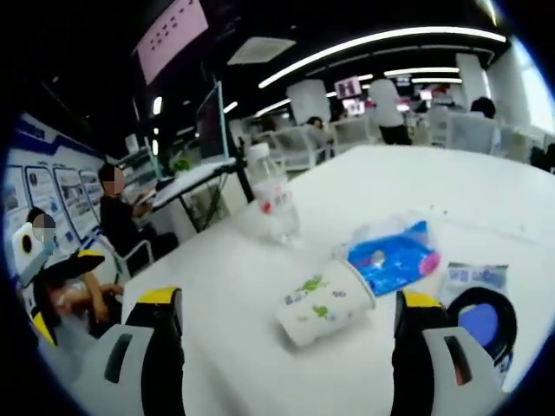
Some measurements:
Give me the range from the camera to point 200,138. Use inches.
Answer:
Approx. 27.0in
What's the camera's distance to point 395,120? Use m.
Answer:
Approx. 1.972m
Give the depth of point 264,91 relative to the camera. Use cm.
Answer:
Approx. 492.1cm
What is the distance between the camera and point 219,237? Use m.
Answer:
Approx. 0.420m
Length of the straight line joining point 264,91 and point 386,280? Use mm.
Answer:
Approx. 6190mm
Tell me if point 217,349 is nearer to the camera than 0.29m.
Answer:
Yes
